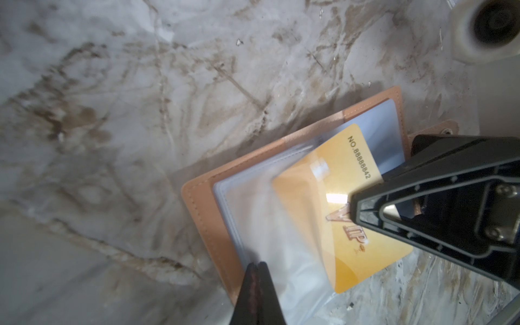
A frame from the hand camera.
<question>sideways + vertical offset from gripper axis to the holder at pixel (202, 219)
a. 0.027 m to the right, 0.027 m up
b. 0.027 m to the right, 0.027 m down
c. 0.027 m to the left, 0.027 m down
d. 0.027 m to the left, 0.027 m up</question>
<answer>d. 0.027 m to the left, 0.027 m up</answer>
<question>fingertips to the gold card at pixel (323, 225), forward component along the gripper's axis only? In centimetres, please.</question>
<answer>1.7 cm</answer>
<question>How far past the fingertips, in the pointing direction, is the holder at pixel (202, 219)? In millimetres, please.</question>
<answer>8 mm</answer>
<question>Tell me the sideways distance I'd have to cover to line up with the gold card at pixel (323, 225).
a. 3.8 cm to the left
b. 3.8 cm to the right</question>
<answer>b. 3.8 cm to the right</answer>
